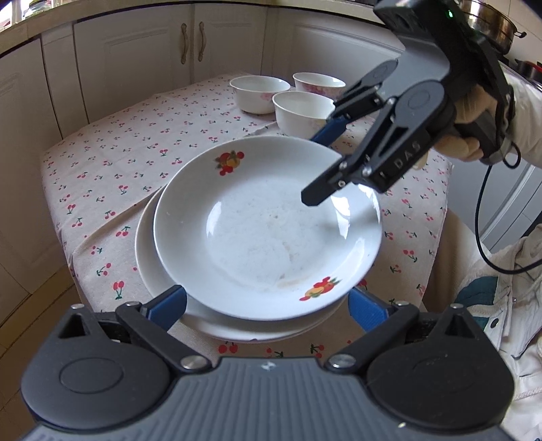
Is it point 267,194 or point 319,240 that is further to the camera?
point 267,194

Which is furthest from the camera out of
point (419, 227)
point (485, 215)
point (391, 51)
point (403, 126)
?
point (485, 215)

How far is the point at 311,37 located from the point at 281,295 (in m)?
0.973

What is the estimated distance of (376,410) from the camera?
0.136 feet

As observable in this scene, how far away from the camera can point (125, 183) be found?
0.265 metres

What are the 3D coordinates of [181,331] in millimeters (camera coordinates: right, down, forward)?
(-62, 74, 161)

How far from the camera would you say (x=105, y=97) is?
50.9 centimetres

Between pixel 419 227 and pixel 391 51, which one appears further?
pixel 391 51

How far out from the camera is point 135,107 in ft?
1.379

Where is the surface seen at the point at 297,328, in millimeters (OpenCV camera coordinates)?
(16, 57, 135)

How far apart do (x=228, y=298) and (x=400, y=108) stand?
164mm

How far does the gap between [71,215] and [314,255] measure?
0.870 ft

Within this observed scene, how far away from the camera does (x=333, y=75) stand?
804mm

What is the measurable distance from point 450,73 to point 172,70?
2.567ft

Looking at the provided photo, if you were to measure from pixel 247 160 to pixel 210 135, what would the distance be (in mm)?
158

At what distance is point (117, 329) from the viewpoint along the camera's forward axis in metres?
0.079

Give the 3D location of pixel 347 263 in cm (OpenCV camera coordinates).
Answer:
(5.4, 2.5, 16.6)

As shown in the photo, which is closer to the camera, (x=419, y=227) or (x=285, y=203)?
(x=285, y=203)

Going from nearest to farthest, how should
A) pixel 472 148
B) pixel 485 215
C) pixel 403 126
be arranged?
pixel 403 126 < pixel 472 148 < pixel 485 215

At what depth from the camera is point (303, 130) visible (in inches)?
13.31

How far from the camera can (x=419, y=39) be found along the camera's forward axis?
0.120 meters

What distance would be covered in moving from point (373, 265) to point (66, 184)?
1.252ft

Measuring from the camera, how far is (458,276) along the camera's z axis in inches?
13.35
